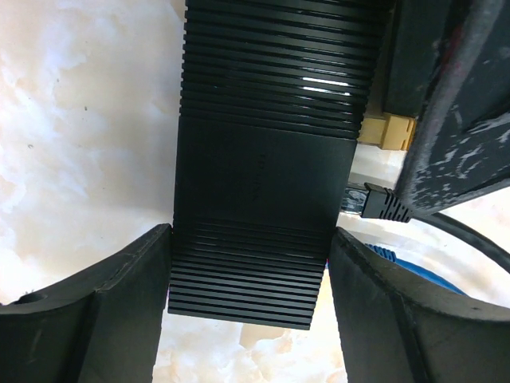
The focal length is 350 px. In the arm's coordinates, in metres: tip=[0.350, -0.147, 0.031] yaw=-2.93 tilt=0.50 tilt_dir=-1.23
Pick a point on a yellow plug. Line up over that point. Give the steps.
Yellow plug: pixel (387, 132)
Spot straight below the gripper: (248, 236)
Offset right in the image ~ 0.054 m
Offset up in the image ~ 0.046 m
Image right, in the arm's axes = (cos(yaw), sin(yaw)) = (cos(-2.93), sin(-2.93)) = (-0.978, -0.210)
Image up, in the arm's axes = (-sin(yaw), cos(yaw)) = (0.210, -0.978)
Move = offset right * image right + offset up * image up = 0.054 * (-0.978, -0.210) + 0.046 * (0.210, -0.978) = (-0.043, -0.056) m
Goal = tip + move = (0.350, -0.147) + (-0.043, -0.056) = (0.307, -0.203) m
Distance to move = sqrt((-0.043)**2 + (-0.056)**2) = 0.071 m
Lined up before moving (within 0.02 m)? 0.071 >= 0.02, so no
